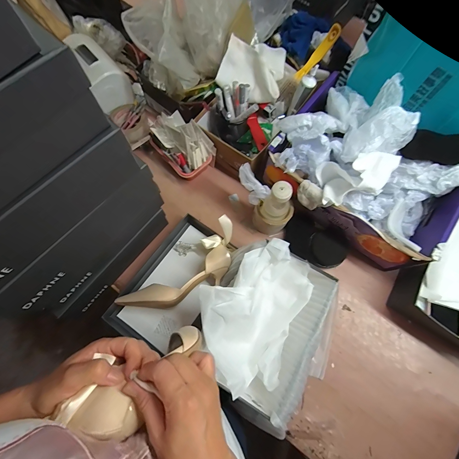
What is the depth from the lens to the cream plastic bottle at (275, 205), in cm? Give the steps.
Edge pixels: (292, 187), (256, 230)
Actual size parallel to the image plane ≈ 12.5 cm
Size in pixels = √((292 - 256)² + (230 - 187)²) = 56 px
Focal length ≈ 260 px
Depth = focal length × actual size / size in pixels = 260 × 12.5 / 56 = 58.0 cm
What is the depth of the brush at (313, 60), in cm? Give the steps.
Edge pixels: (337, 23), (280, 101)
Actual size parallel to the image plane ≈ 24.9 cm
Size in pixels = √((337 - 280)² + (101 - 23)²) = 97 px
Depth = focal length × actual size / size in pixels = 260 × 24.9 / 97 = 66.7 cm
